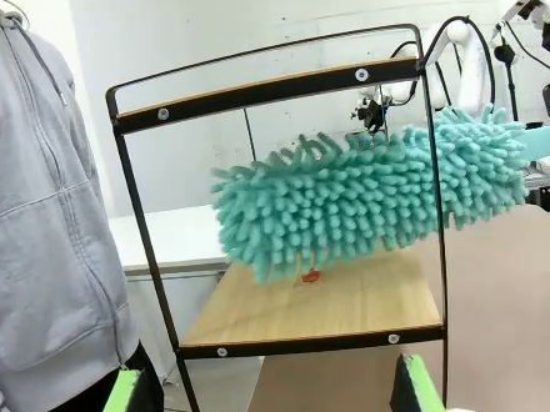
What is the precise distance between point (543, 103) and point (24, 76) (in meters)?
3.754

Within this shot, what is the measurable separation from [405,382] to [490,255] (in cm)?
74.1

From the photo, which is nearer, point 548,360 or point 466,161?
point 466,161

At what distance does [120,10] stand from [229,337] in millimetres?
2330

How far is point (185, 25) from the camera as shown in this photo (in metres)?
3.210

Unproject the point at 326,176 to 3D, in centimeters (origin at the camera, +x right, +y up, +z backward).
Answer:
(4.1, 2.3, -35.2)

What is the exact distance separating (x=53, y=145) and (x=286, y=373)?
1.386 ft

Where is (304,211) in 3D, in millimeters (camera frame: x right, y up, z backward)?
(23, -4, -348)

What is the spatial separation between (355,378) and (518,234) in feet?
1.812

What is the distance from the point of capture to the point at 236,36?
3409 millimetres

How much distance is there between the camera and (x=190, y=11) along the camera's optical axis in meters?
3.329

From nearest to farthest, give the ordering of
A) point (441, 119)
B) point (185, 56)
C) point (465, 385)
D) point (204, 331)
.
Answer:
point (204, 331) < point (441, 119) < point (465, 385) < point (185, 56)

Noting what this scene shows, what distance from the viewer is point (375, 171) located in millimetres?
350

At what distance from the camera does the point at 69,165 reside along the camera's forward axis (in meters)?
0.566

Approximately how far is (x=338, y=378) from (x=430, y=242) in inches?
18.21

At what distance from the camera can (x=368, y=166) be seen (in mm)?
351

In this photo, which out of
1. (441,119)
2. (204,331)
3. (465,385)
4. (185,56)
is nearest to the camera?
(204,331)

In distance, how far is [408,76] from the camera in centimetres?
27.5

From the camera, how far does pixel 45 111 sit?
1.776 ft

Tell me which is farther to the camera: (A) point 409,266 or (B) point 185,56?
(B) point 185,56

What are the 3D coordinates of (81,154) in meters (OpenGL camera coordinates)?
(-0.283, 0.080, -0.627)

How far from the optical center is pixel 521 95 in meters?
3.224

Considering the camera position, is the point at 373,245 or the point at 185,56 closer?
the point at 373,245
